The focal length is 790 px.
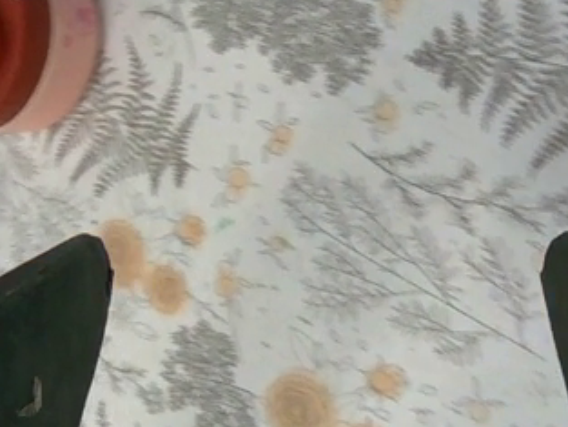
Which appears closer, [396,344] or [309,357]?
[396,344]

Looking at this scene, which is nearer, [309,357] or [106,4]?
[309,357]

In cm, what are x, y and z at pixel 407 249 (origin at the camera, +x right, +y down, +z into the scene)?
(6.1, 1.7, 38.5)

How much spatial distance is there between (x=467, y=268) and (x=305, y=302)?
9.0 cm

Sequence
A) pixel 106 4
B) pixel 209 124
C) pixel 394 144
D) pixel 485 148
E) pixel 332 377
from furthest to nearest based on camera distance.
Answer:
pixel 106 4, pixel 209 124, pixel 332 377, pixel 394 144, pixel 485 148

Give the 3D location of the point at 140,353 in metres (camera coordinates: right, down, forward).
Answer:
(-0.084, 0.082, 0.476)

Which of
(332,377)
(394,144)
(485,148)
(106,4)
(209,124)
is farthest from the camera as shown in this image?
(106,4)

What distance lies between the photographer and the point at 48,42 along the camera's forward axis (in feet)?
1.44

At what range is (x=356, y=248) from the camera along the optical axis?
1.309ft

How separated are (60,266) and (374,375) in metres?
0.29

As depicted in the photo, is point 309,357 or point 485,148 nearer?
point 485,148

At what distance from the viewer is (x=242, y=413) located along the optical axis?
0.44 m

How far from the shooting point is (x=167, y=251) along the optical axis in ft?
1.52

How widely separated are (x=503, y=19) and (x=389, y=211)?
0.353 feet

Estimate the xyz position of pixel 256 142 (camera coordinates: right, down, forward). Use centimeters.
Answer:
(-1.4, -3.9, 42.7)

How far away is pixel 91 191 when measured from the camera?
49.1cm

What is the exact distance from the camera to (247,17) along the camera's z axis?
42.6 cm

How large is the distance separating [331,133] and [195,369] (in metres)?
0.16

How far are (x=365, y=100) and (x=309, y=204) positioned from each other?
0.06 meters

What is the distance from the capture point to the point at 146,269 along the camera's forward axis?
471mm

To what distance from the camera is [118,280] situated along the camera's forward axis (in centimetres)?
48.3

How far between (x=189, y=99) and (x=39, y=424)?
0.34 meters

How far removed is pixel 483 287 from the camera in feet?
1.20
